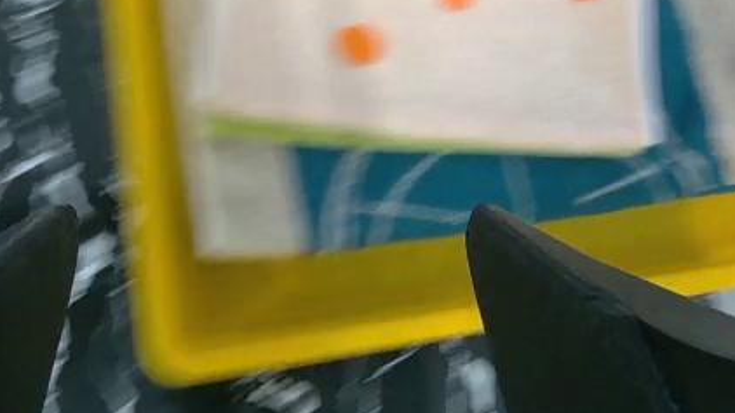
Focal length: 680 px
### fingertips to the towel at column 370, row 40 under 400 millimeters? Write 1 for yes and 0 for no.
1

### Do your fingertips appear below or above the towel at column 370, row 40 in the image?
below

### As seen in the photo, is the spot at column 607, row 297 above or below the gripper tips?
below

